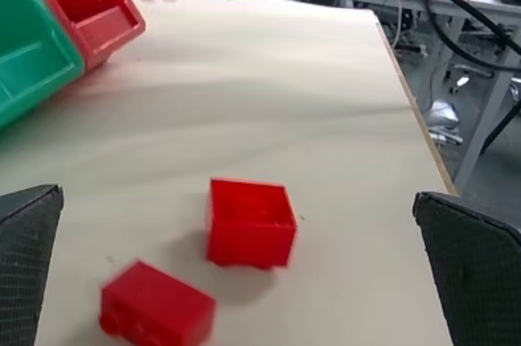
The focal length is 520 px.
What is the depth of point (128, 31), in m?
0.383
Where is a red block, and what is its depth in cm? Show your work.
Position in the image: (155, 311)
Endpoints: (104, 288), (203, 340)
Apparent span = sqrt((203 - 104)**2 + (340 - 288)**2) = 112 px
True span ~ 3.5 cm
Distance = focal length * true span / apparent span = 520 * 3.5 / 112 = 16.2 cm
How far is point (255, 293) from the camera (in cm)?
19.1
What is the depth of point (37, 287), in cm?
8.7
